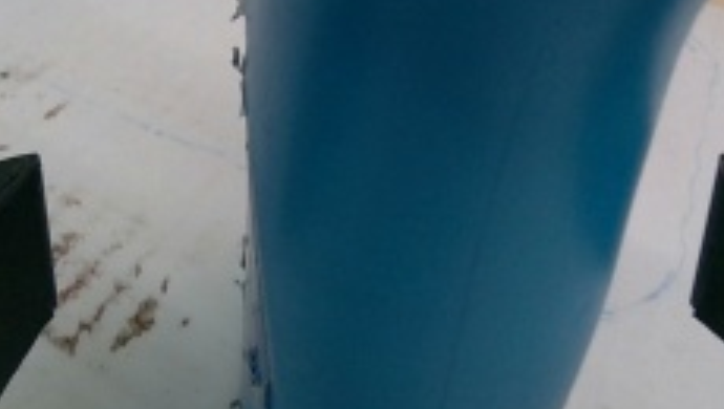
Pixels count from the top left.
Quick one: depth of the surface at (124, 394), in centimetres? 16.0
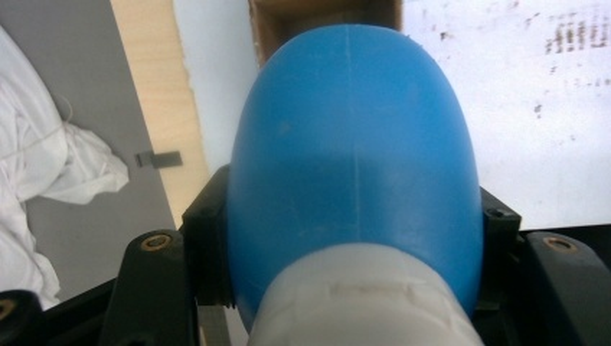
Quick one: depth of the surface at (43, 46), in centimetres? 100.6
